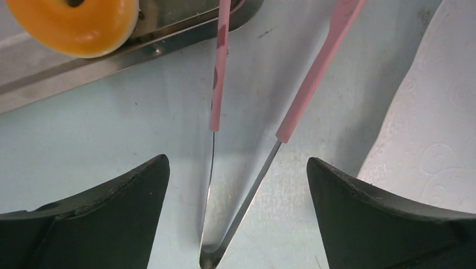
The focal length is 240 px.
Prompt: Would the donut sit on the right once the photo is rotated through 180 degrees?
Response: yes

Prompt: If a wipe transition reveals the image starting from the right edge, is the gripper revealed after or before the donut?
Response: before

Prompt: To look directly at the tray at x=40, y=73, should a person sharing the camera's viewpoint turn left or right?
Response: left

